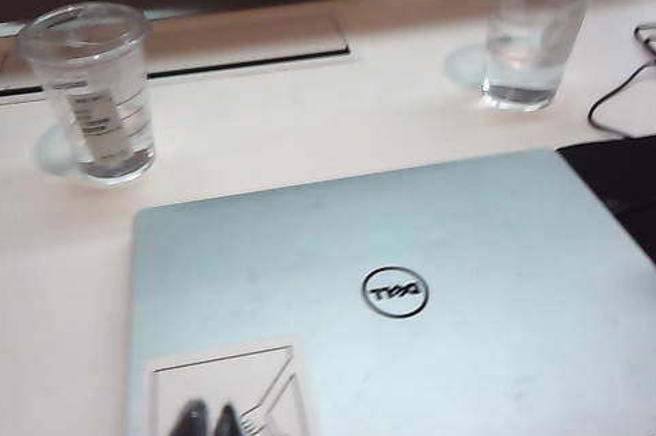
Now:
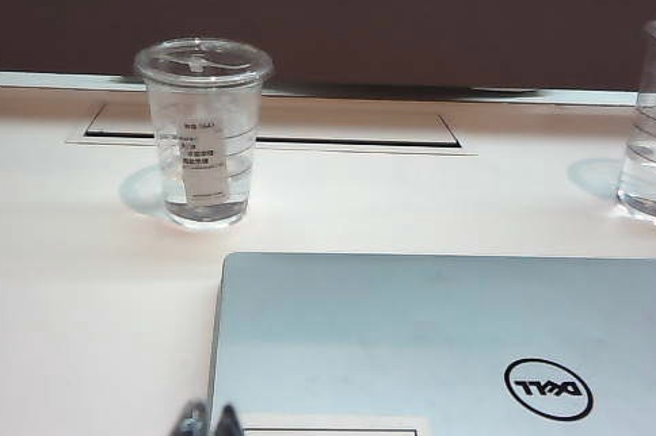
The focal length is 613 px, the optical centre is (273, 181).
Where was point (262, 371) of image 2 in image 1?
[169, 319]
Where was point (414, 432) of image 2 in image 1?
[288, 348]
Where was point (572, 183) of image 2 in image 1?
[446, 77]
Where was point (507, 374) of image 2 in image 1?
[364, 285]
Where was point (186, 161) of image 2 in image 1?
[86, 130]
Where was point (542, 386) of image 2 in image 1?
[391, 290]
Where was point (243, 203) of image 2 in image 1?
[151, 149]
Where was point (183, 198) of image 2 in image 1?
[92, 158]
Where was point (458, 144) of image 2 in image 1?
[348, 49]
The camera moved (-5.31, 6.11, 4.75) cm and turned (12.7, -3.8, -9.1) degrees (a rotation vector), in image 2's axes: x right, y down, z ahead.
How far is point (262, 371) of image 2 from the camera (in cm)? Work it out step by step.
Match in image 1: (169, 319)
Lens distortion: small
Corrected for the turn = (169, 319) rotated by (-12.7, 3.8, 9.1) degrees = (171, 452)
Parallax in x = 171 − 262 = -91 px
Pixels from centre = 171 − 273 = -102 px
Depth = (focal length × move right − pixels from centre × move ahead) ÷ parallax = (613 × (-5.31) − (-102) × 4.75) ÷ (-91) = (-3255.03 − (-484.5)) ÷ (-91) = -2770.53 ÷ (-91) = 30.4 cm
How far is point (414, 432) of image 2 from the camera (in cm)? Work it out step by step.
Match in image 1: (288, 348)
Lens distortion: small
Corrected for the turn = (288, 348) rotated by (-12.7, 3.8, 9.1) degrees = (291, 510)
Parallax in x = 291 − 414 = -123 px
Pixels from centre = 291 − 273 = 18 px
Depth = (focal length × move right − pixels from centre × move ahead) ÷ parallax = (613 × (-5.31) − 18 × 4.75) ÷ (-123) = (-3255.03 − 85.5) ÷ (-123) = -3340.53 ÷ (-123) = 27.2 cm
